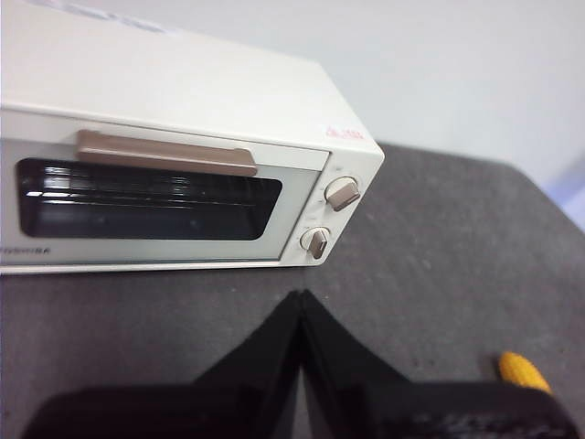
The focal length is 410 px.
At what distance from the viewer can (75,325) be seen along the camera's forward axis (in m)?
0.394

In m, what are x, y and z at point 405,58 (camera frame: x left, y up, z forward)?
(-0.204, 0.310, 0.801)

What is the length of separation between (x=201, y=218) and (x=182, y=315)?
0.106 metres

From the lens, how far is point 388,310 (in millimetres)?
546

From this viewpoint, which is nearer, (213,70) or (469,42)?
(213,70)

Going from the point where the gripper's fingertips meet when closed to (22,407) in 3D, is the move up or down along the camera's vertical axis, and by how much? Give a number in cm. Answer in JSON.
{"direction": "down", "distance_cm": 12.0}

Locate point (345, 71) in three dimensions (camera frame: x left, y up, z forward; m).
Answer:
(-0.088, 0.281, 0.788)

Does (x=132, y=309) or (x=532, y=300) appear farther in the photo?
(x=532, y=300)

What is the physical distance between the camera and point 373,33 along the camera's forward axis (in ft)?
2.454

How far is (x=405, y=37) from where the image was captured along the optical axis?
76.8cm

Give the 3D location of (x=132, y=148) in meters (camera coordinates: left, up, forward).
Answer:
(0.124, 0.053, 0.308)

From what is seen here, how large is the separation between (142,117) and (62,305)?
215mm

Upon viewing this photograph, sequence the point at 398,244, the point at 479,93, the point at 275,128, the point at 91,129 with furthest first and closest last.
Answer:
the point at 479,93 > the point at 398,244 > the point at 275,128 > the point at 91,129

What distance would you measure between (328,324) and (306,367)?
1.5cm

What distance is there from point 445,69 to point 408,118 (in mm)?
121

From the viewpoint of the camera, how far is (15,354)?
35.8cm

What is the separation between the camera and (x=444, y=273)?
25.42 inches

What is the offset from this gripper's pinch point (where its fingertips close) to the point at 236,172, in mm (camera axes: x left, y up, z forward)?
(54, 69, 223)

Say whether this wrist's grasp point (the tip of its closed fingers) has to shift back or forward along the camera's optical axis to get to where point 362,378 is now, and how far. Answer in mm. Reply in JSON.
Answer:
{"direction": "back", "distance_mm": 44}

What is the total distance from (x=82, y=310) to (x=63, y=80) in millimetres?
217

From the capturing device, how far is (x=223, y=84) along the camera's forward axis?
0.404 metres

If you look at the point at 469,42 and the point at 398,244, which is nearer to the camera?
the point at 398,244

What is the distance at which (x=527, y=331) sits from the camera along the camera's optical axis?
0.610m

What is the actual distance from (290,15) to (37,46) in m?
0.448

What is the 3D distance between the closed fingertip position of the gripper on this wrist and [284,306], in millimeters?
11

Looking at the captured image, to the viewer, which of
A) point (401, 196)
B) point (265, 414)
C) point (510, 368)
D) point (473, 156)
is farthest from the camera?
point (473, 156)

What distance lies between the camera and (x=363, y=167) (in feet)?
1.365
